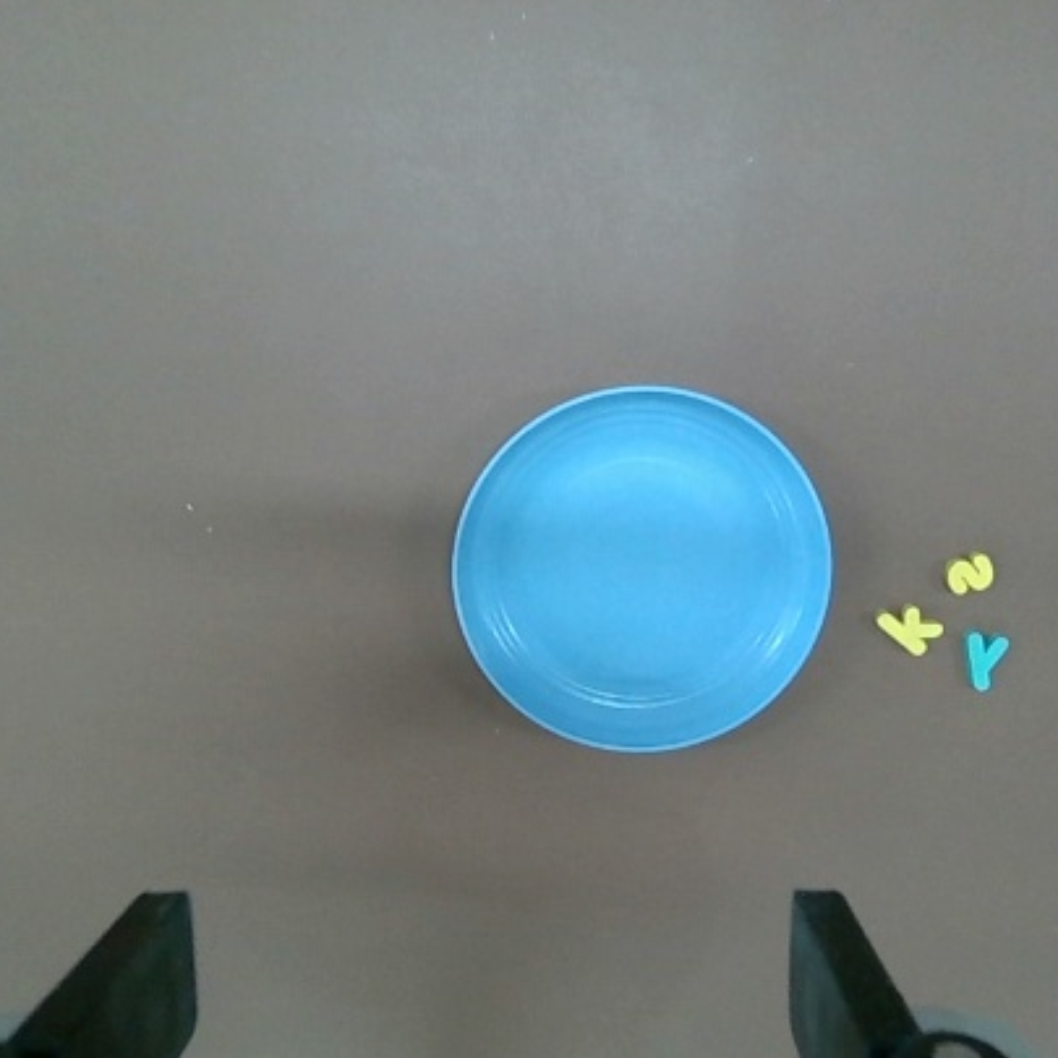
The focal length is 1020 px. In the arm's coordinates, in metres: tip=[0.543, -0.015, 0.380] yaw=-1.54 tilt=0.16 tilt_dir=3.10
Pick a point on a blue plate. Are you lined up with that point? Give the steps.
Blue plate: at (641, 552)
Where the gripper would land: (546, 472)
Error right in the picture ≈ 0.050 m
Error up in the picture ≈ -0.045 m
Picture right, in the arm's axes = (cos(yaw), sin(yaw)) = (cos(-1.54), sin(-1.54)) = (0.031, -1.000)
Picture up, in the arm's axes = (-sin(yaw), cos(yaw)) = (1.000, 0.031)
Move = error right × picture right + error up × picture up = 0.050 × (0.031, -1.000) + (-0.045) × (1.000, 0.031) = (-0.043, -0.051) m
New position = tip + move = (0.543, -0.015) + (-0.043, -0.051) = (0.500, -0.066) m
Length of the move = √((-0.043)² + (-0.051)²) = 0.067 m
Lined up (within 0.02 m)? 0.067 ≥ 0.02, so no
